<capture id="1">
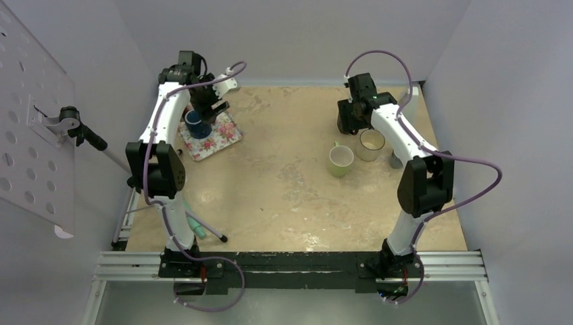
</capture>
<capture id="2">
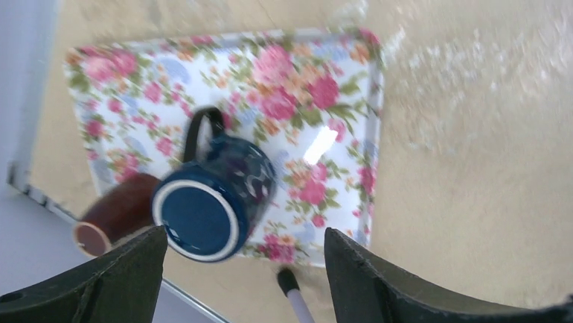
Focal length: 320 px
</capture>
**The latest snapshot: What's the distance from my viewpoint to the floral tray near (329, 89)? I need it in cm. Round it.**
roughly 26cm

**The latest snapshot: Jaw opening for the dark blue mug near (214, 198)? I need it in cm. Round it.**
roughly 7cm

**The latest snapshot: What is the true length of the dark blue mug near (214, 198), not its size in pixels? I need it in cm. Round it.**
roughly 11cm

